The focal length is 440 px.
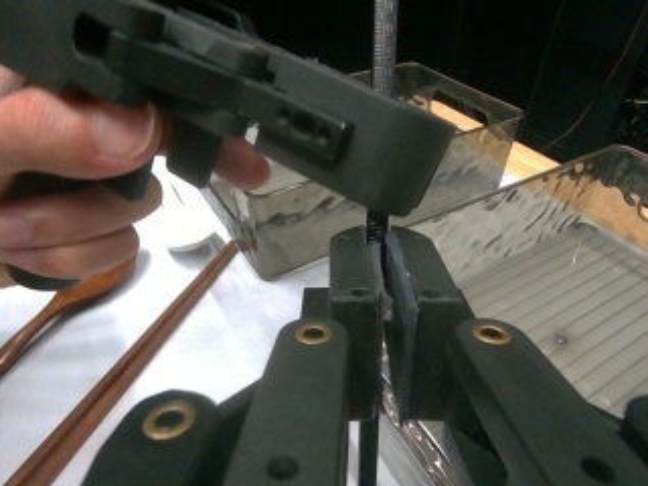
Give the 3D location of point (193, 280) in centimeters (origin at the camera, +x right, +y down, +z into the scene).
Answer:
(-9.5, 2.7, 32.3)

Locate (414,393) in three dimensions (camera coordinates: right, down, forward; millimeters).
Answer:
(16, 27, 77)

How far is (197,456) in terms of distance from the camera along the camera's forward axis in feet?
0.155

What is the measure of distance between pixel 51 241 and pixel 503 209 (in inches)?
10.33

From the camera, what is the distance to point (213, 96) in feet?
0.319

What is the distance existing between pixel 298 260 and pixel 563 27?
4.526 ft

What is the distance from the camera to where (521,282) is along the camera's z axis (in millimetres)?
320

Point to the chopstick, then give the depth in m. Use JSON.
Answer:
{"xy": [385, 39], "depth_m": 0.094}

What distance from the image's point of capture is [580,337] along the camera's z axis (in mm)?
283

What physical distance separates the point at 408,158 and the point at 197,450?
7.2cm

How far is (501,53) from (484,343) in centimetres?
159.7

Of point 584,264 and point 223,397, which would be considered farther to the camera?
point 584,264

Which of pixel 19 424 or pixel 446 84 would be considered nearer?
pixel 19 424

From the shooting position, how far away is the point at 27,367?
272 mm

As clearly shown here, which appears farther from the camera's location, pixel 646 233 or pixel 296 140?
pixel 646 233

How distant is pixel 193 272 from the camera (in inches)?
13.13

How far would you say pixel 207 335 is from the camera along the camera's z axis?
0.949ft

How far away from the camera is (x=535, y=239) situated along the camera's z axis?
346 mm
